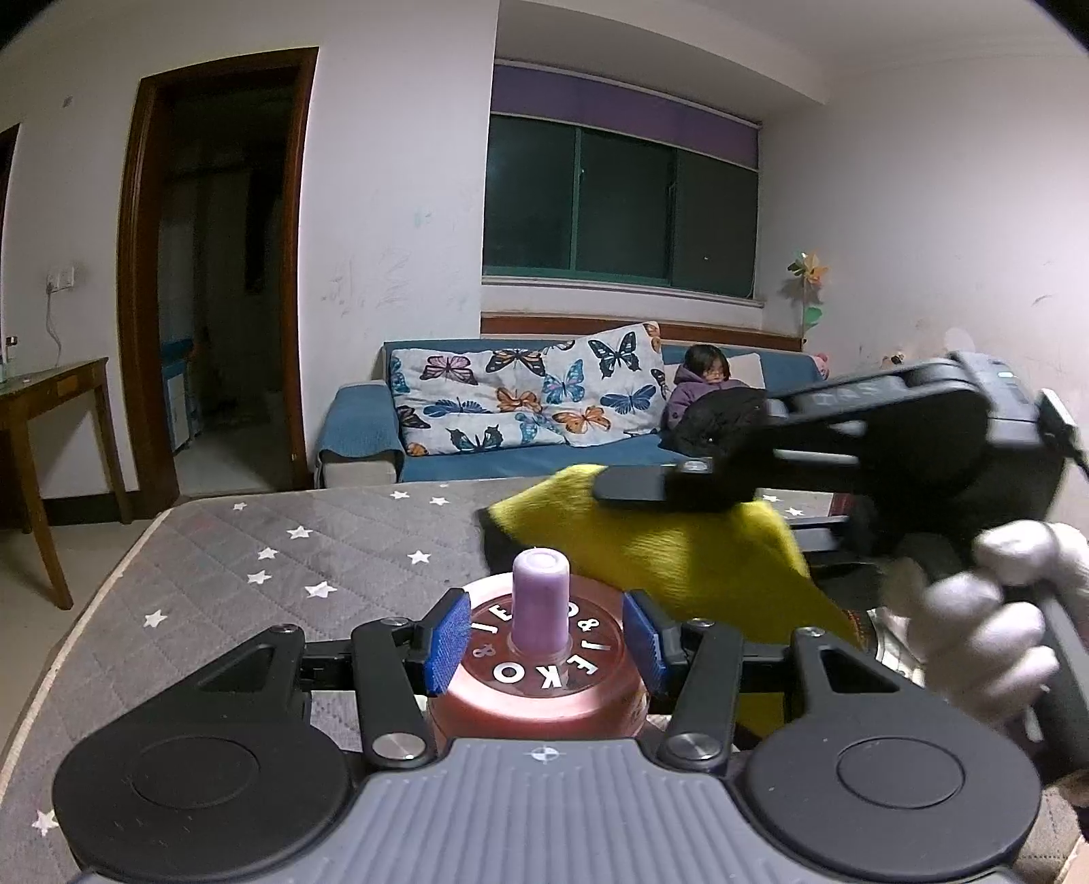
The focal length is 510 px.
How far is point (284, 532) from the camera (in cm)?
50.6
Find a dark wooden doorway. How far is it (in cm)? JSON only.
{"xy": [218, 272], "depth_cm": 307.6}
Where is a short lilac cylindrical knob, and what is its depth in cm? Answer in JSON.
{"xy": [542, 598], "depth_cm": 12.4}
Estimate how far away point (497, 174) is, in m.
2.499
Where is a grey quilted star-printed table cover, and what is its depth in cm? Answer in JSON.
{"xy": [272, 544], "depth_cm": 48.1}
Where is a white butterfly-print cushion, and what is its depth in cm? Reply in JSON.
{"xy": [531, 394], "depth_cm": 200.1}
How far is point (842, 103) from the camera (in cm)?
206.6
